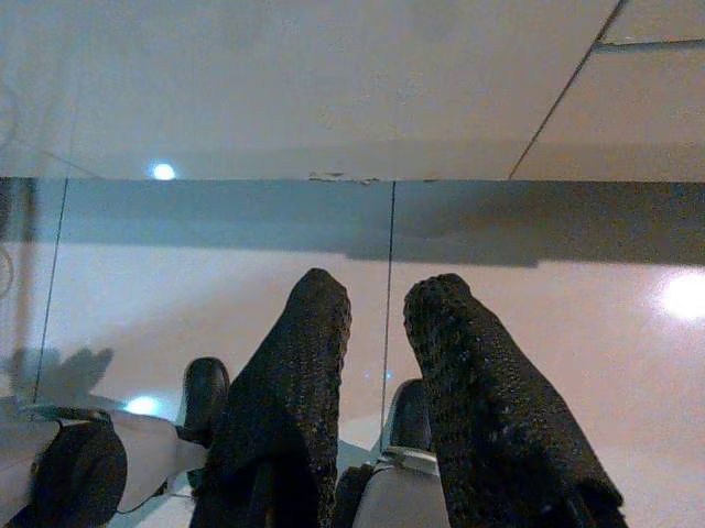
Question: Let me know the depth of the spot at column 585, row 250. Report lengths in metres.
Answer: 0.614 m

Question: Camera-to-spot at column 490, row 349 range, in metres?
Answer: 0.069 m

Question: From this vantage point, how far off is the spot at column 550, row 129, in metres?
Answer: 0.385 m

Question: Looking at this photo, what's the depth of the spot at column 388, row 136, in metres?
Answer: 0.419 m

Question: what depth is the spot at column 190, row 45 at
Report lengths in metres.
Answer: 0.293 m

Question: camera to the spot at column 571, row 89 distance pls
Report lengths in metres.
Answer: 0.321 m

